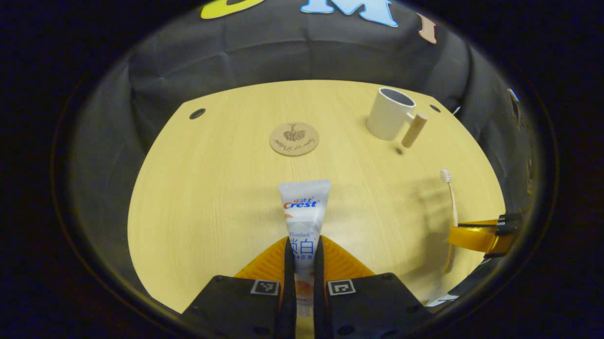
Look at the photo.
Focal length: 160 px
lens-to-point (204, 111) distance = 17.3 in
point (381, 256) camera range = 7.1 in
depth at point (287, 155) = 12.0 in
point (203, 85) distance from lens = 21.4 in
